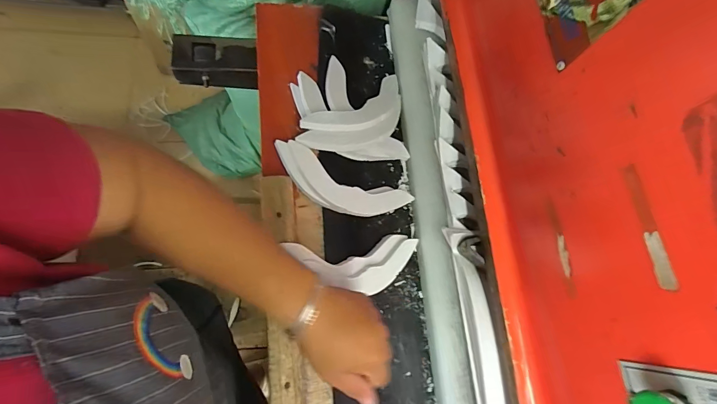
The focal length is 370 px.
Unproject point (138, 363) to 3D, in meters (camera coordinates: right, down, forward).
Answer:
(-0.134, 0.098, 0.225)

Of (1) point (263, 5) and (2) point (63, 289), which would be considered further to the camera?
(1) point (263, 5)

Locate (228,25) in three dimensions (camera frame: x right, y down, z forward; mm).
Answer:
(-248, -336, 704)

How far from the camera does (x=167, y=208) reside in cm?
31.3

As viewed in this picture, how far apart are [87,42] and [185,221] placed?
1713 millimetres

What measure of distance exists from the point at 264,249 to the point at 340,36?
408mm

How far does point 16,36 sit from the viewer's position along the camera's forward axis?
152.6cm

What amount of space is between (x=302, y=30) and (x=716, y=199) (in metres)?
0.54

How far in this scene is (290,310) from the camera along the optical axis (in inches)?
13.20

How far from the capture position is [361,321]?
0.35 metres

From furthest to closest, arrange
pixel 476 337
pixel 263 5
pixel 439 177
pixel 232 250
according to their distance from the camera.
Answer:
pixel 263 5
pixel 439 177
pixel 476 337
pixel 232 250

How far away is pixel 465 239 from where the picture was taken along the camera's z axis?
491 mm

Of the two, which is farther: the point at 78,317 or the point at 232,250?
the point at 232,250

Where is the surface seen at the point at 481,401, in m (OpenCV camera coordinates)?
(0.152, 0.247, 0.457)

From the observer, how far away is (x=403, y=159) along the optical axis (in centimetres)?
56.0

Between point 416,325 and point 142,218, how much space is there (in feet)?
1.20

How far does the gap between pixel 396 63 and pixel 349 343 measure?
0.46m

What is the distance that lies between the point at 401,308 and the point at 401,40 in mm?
429

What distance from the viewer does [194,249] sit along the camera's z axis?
32.5 centimetres

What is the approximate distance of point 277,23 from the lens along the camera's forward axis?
579mm

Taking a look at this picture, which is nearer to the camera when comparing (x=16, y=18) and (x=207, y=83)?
(x=207, y=83)

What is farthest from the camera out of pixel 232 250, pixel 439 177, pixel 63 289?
pixel 439 177

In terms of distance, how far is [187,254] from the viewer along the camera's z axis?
12.81 inches
